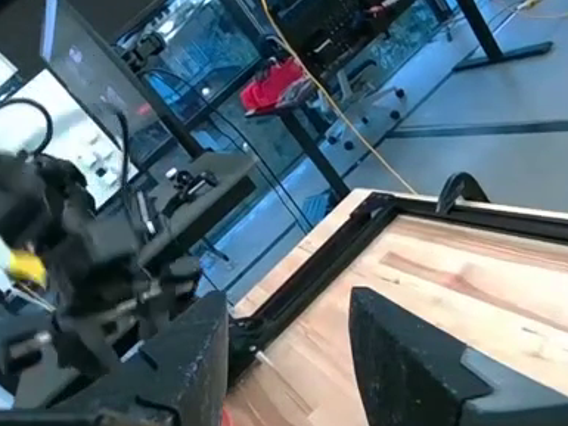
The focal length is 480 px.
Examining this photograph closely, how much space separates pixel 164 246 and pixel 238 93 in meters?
2.73

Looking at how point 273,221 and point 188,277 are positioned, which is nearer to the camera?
point 188,277

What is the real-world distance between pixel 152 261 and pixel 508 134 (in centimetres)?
210.1

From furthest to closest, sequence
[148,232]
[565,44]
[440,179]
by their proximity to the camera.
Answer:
[565,44] → [440,179] → [148,232]

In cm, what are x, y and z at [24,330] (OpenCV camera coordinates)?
(-20.0, 9.1, 34.8)

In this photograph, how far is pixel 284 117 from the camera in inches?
104.82

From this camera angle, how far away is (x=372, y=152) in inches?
130.26

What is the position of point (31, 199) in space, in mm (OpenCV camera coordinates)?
(-201, -11, 363)

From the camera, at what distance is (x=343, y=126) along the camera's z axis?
3640mm

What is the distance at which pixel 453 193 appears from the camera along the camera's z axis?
66.8cm

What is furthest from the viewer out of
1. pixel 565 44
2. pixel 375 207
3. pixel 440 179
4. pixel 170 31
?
pixel 170 31

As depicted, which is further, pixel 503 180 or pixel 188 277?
pixel 503 180

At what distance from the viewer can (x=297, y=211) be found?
3.24 m

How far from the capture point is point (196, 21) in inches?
132.56

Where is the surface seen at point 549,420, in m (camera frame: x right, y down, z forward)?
(0.026, 0.020, 0.048)

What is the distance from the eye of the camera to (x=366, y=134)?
353.7 cm

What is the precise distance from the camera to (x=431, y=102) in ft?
11.23

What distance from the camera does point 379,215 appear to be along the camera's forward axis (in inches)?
30.43

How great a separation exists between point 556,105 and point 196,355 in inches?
108.33

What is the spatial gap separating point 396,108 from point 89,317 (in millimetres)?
3400

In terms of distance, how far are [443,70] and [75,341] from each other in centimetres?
373.9

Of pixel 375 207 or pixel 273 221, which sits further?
pixel 273 221

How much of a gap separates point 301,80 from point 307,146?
16.09 inches
